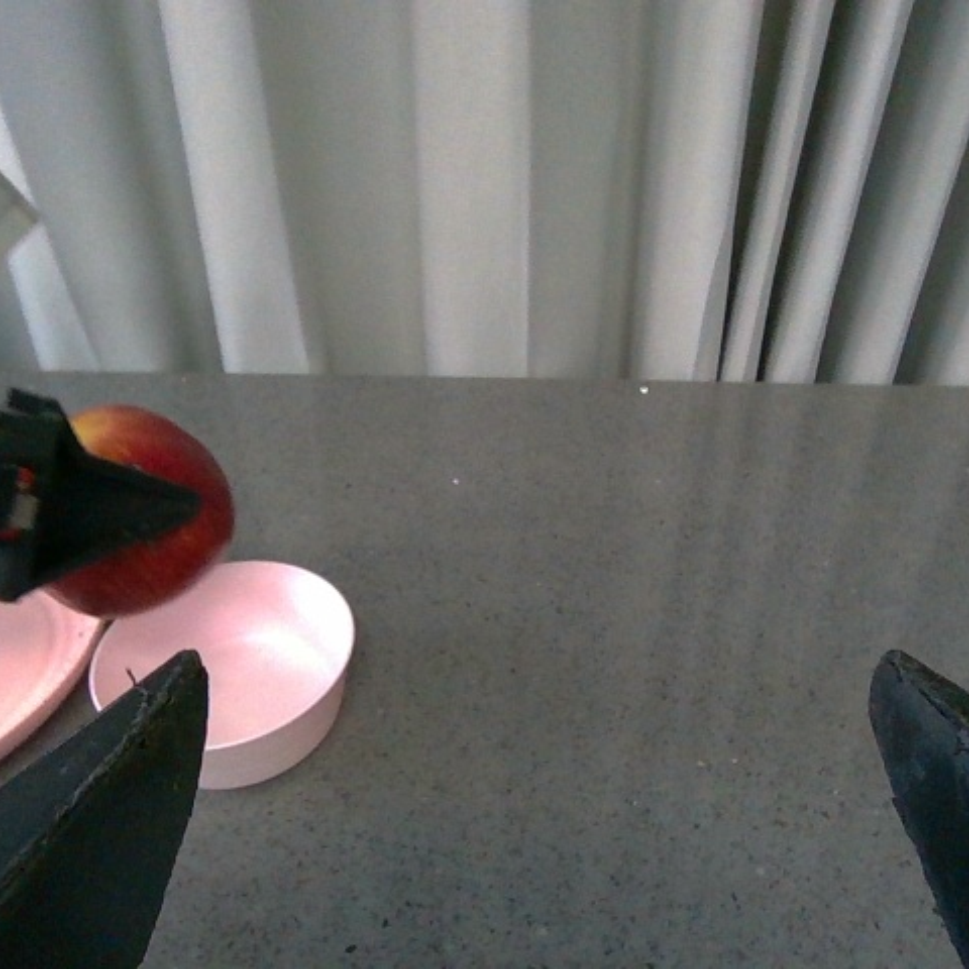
How far is the fingertip position from the apple located at (134, 580) in centimetres?
26.9 centimetres.
